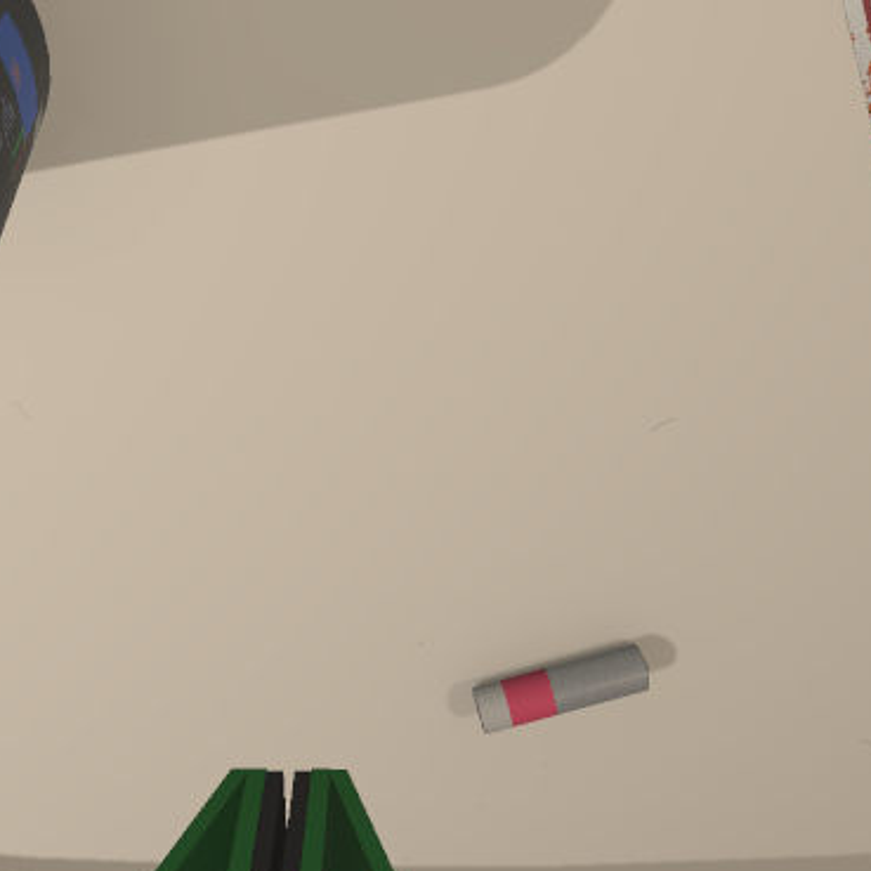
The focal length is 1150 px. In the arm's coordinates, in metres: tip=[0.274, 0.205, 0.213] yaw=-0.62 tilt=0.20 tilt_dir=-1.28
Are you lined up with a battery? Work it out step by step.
Battery: at (562, 688)
Where the gripper would land: (229, 225)
Error right in the picture ≈ 0.084 m
Error up in the picture ≈ -0.135 m
Picture right, in the arm's axes = (cos(yaw), sin(yaw)) = (cos(-0.62), sin(-0.62)) = (0.814, -0.581)
Picture up, in the arm's axes = (-sin(yaw), cos(yaw)) = (0.581, 0.814)
Move = error right × picture right + error up × picture up = 0.084 × (0.814, -0.581) + (-0.135) × (0.581, 0.814) = (-0.010, -0.159) m
Target = tip + move = (0.274, 0.205) + (-0.010, -0.159) = (0.264, 0.046) m
Distance to move = √((-0.010)² + (-0.159)²) = 0.159 m
Lined up (within 0.02 m)? 0.159 ≥ 0.02, so no
